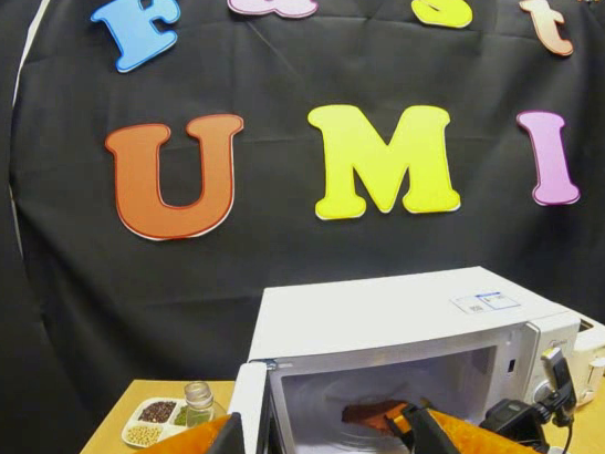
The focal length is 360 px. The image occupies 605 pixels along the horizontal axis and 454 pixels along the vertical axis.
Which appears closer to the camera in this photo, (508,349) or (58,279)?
(508,349)

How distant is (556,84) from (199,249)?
3.445 ft

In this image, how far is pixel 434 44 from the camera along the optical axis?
0.745 meters

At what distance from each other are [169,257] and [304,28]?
0.651 meters

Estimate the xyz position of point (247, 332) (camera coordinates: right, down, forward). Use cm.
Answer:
(-11.7, 24.2, 68.6)

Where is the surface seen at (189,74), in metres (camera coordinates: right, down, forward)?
(-0.252, -0.383, 0.686)

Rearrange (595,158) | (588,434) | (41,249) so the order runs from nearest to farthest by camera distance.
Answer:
(588,434)
(41,249)
(595,158)

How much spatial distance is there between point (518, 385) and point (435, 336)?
15.3cm

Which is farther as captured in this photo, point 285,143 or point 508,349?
point 285,143

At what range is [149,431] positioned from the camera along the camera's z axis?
0.445m

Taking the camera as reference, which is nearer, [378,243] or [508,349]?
[508,349]

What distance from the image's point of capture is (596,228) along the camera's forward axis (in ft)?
2.366

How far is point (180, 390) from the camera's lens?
1.926 feet

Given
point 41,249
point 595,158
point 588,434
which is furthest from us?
point 595,158

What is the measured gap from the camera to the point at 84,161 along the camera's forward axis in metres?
0.648

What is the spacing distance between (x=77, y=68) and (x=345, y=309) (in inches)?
33.21

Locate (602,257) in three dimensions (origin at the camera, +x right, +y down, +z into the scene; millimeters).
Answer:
(819, 67, 712)

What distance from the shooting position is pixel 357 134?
2.401ft

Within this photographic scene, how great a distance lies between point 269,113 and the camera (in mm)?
711

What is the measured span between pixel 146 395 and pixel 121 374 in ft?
0.504

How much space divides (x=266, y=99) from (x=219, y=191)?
24.2 cm

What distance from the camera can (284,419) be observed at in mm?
332

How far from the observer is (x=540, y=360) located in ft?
1.015
